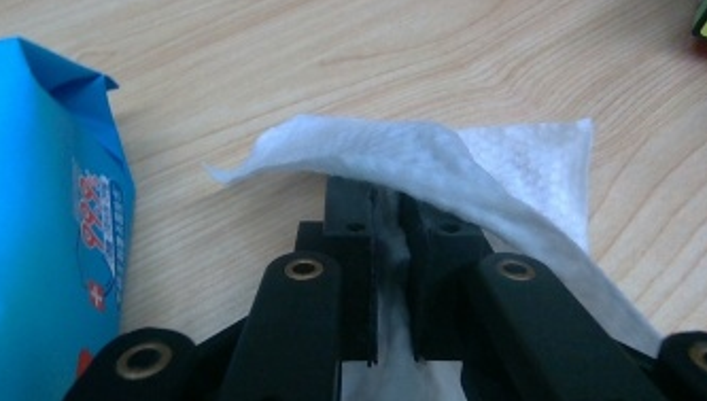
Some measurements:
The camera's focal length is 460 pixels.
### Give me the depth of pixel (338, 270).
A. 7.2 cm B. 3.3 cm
A. 7.2 cm

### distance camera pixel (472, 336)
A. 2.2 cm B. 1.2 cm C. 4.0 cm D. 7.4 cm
D. 7.4 cm

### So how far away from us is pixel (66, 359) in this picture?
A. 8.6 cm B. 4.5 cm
A. 8.6 cm

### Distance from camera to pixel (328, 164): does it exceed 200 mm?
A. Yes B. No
B. No

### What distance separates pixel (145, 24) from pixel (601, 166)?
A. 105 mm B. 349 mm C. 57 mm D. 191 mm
D. 191 mm

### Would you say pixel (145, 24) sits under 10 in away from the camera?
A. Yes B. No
A. Yes

